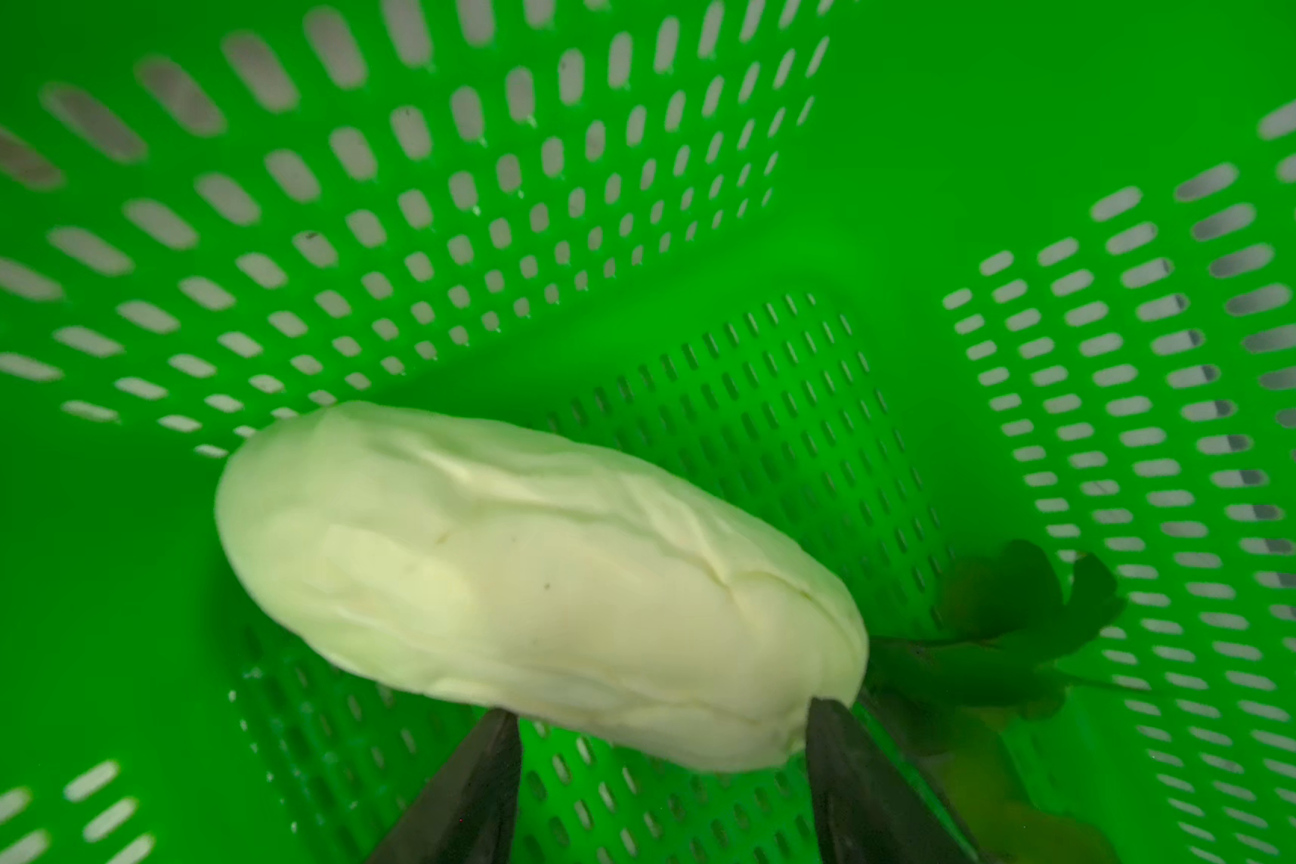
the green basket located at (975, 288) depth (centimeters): 12.9
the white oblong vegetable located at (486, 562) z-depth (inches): 3.3
